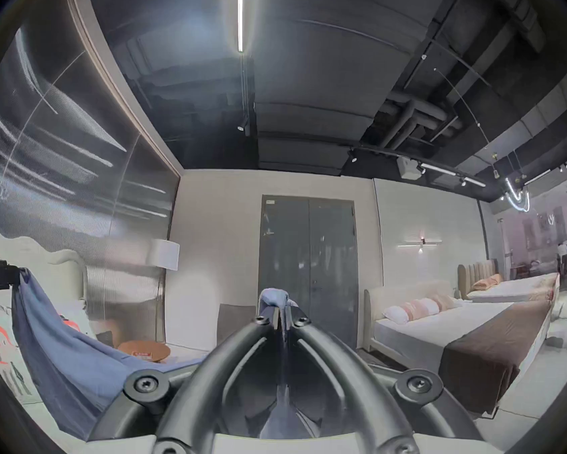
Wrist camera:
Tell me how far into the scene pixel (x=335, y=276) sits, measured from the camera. 261.7 centimetres
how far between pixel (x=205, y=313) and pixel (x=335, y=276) 188.4 centimetres
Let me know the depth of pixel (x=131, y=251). 166.7 centimetres
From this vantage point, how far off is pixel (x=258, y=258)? 259.1 centimetres
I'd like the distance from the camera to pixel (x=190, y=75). 184.2 centimetres
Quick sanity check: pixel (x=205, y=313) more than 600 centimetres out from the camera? No
